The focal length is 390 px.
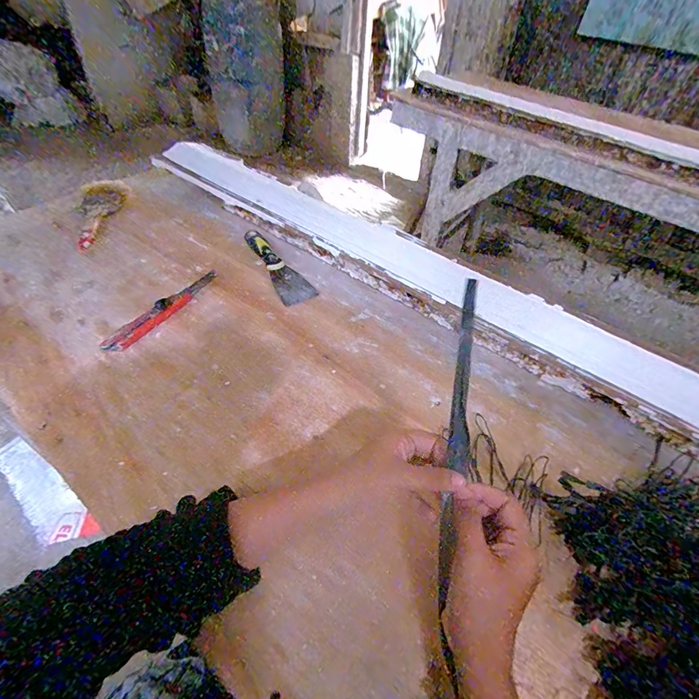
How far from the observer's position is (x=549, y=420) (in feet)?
1.572

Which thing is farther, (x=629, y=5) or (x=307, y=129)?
(x=307, y=129)

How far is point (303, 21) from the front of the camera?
2243mm

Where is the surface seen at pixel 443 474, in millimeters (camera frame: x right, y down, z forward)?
(76, 101, 313)

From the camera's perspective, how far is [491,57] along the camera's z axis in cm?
168.8

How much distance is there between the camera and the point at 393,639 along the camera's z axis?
1.057 feet

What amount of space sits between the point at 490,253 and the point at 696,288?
3.127ft

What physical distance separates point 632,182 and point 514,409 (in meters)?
0.954

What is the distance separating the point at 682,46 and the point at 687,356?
1.338m

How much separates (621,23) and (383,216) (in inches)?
51.40

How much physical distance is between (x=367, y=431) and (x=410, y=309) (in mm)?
221

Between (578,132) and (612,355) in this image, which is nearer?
(612,355)

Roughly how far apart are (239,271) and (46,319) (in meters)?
0.270

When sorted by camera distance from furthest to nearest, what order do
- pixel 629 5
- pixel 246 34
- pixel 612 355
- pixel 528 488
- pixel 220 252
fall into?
pixel 246 34
pixel 629 5
pixel 220 252
pixel 612 355
pixel 528 488

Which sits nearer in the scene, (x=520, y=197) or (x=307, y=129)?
(x=520, y=197)

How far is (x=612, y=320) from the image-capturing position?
2.041 m

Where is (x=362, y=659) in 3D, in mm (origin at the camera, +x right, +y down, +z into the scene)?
(10, 253, 315)

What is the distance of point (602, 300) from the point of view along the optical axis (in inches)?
80.39

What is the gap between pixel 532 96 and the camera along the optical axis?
181.1cm

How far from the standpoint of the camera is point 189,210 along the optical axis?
2.407 ft

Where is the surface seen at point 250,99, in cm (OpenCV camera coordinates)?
(-63.3, -159.3, 245.5)

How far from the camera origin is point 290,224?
0.640 meters

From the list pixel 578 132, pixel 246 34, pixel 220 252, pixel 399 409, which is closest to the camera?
pixel 399 409
